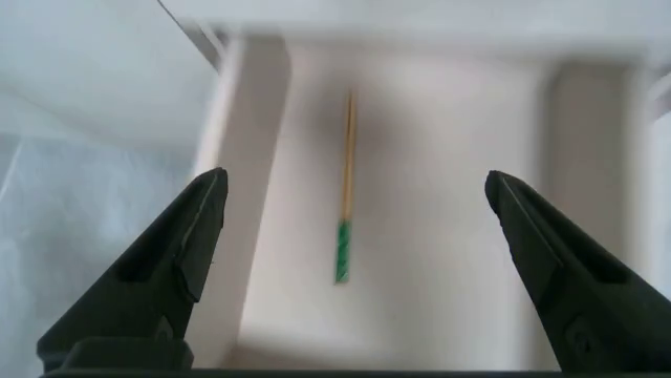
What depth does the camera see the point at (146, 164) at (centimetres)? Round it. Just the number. 88
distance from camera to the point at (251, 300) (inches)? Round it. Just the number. 16
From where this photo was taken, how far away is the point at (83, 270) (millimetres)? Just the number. 858
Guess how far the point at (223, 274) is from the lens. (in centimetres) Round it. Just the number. 34
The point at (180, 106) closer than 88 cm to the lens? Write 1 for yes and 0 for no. 1
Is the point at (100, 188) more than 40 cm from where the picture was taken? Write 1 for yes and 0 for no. 1
